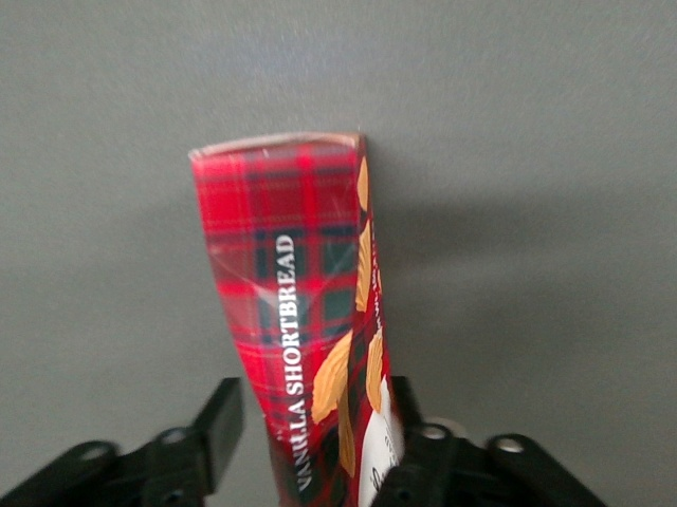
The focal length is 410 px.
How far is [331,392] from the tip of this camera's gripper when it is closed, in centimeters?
6.2

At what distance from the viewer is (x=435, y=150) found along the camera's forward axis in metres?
0.189

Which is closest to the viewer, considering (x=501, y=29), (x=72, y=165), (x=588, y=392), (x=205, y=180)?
(x=205, y=180)

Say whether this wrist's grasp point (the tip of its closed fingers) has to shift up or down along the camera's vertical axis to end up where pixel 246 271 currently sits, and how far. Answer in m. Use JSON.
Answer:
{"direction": "up", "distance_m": 0.049}

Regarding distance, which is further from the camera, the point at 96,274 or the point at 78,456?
the point at 96,274

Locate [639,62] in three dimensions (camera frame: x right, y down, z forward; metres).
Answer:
(0.129, -0.085, 0.177)

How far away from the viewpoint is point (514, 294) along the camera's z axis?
0.671 feet

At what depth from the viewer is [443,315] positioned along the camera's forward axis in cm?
20.9

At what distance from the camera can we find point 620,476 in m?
0.230

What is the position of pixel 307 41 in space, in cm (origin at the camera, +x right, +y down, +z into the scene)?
(-1.5, -9.5, 17.9)

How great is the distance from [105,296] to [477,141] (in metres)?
0.201

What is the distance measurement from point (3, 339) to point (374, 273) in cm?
20.5

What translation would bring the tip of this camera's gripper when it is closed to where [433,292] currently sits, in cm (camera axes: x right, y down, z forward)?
(5.8, -3.6, 4.2)

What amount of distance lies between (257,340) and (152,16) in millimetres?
162

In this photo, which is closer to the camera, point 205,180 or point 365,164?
point 205,180

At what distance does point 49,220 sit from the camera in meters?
0.203

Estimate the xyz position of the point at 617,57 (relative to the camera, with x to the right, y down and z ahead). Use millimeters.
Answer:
(119, -87, 176)

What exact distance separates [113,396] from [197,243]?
0.105 m

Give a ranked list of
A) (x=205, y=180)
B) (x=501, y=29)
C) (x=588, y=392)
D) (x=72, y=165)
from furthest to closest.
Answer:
(x=588, y=392) > (x=72, y=165) > (x=501, y=29) > (x=205, y=180)

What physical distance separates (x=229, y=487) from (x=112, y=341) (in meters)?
0.110

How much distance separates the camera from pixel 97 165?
0.195 m

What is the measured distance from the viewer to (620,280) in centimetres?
20.1

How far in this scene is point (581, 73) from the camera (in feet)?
0.586

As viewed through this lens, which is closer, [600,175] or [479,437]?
[600,175]

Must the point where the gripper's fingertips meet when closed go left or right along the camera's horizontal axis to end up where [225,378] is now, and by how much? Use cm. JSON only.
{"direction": "left", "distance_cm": 3.0}

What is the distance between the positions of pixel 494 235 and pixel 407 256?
0.140 ft

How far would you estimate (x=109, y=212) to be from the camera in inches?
7.92
